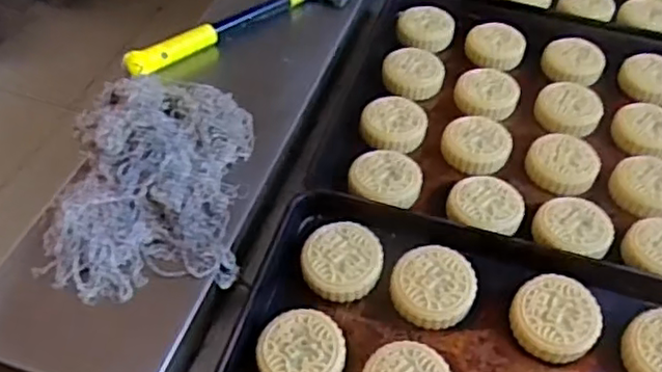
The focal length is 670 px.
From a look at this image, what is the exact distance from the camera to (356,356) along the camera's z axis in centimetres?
56.3

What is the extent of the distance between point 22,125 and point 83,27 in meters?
0.396

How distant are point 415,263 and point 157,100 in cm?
28.4

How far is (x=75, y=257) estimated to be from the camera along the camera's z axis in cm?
55.9

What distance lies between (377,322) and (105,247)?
9.56 inches

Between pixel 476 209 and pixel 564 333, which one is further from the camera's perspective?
pixel 476 209

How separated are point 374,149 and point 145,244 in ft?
0.870

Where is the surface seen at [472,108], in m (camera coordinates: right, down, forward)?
(0.163, -0.089, 0.768)

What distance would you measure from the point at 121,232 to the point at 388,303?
9.56 inches

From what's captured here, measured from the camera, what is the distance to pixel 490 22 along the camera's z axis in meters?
0.856

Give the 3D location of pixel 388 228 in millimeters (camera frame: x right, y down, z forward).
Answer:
(54, 40, 630)

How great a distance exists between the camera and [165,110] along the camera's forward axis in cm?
62.9

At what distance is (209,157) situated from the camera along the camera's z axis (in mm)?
636

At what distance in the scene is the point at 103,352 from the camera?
0.589 metres

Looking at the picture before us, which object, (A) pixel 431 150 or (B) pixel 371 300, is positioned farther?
(A) pixel 431 150

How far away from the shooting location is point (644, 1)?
911 mm

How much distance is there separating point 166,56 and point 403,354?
1.392ft

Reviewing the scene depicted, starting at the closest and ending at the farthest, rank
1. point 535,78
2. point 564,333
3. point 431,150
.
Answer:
point 564,333 → point 431,150 → point 535,78

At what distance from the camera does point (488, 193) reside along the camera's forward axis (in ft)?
2.178

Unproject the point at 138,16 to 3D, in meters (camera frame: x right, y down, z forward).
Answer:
(-0.678, -0.597, 2.353)

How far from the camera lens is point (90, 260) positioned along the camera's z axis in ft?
1.841

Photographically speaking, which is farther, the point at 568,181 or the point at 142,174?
the point at 568,181

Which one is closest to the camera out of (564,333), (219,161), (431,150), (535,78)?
(564,333)
